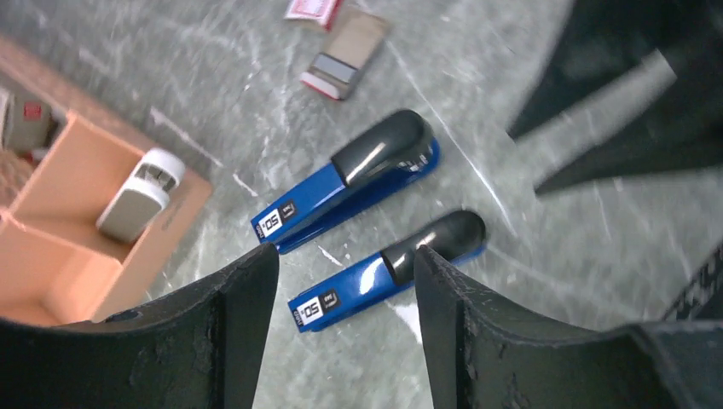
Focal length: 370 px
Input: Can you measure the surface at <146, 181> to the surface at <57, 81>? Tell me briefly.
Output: 20.3 centimetres or so.
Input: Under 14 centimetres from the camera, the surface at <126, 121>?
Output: no
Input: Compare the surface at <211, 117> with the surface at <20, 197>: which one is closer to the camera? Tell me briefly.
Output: It looks like the surface at <20, 197> is nearer.
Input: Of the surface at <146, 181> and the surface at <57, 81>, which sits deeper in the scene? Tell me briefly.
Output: The farther one is the surface at <57, 81>.
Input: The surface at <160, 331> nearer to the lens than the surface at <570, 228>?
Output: yes
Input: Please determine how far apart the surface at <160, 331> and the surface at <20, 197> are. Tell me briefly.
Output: Roughly 26.4 centimetres in a straight line.
